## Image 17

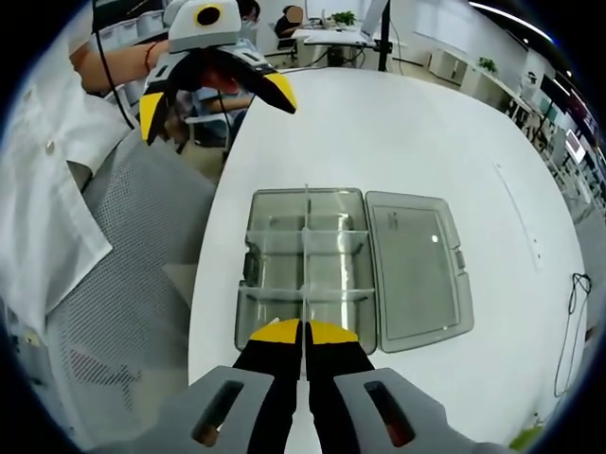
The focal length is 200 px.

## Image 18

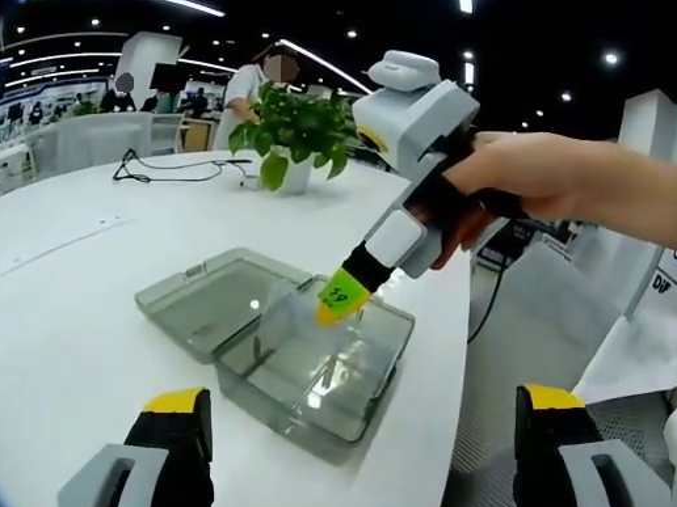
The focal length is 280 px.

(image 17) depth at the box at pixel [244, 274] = 0.171 m
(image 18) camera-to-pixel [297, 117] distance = 0.616 m
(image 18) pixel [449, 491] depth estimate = 0.144 m
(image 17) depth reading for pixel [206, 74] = 0.160 m
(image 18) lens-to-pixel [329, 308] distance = 0.176 m
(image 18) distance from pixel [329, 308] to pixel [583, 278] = 0.307 m
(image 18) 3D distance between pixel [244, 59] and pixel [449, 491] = 6.157 m
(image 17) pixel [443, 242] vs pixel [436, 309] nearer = Pixel [436, 309]
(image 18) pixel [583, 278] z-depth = 0.237 m
